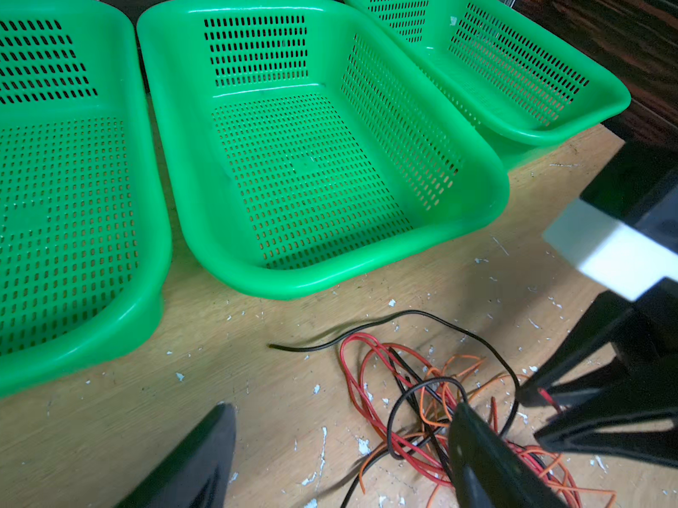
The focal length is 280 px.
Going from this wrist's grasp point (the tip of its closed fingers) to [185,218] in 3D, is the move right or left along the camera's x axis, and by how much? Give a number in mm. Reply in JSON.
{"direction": "left", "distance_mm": 96}

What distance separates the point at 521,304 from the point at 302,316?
229 mm

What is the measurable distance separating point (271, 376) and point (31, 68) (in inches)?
15.78

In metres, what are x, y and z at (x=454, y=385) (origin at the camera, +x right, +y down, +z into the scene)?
(0.100, 0.106, 0.246)

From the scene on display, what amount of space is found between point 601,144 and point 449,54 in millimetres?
304

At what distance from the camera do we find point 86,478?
18.6cm

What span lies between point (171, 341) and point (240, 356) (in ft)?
0.191

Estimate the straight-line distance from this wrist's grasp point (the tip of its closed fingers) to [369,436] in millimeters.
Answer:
153

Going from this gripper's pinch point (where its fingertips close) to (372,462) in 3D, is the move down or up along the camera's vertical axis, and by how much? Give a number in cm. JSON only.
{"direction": "down", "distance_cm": 9.3}

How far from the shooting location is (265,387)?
22.8cm

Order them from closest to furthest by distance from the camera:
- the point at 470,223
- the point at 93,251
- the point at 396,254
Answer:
the point at 396,254, the point at 470,223, the point at 93,251

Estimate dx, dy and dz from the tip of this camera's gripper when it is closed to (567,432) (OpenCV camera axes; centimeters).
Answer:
(12.2, 3.7, 5.7)

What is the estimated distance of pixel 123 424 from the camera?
0.203m

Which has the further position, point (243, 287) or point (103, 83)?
point (103, 83)

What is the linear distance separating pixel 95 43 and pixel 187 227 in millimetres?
292

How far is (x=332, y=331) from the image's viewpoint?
10.19 inches

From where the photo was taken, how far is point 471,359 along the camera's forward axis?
263mm

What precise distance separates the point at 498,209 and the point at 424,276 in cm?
9.9

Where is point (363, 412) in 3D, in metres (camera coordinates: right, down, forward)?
(0.020, 0.119, 0.227)

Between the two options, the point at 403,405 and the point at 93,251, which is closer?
the point at 403,405

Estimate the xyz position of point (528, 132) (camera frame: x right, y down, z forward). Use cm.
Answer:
(19.0, -11.4, 28.9)

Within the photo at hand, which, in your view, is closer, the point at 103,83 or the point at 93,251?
the point at 93,251

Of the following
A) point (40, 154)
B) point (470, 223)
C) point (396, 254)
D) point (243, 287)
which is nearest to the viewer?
point (243, 287)

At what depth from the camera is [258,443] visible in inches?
8.21

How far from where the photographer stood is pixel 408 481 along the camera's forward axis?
209mm

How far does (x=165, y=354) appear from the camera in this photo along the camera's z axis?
22.9cm

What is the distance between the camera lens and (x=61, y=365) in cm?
13.5
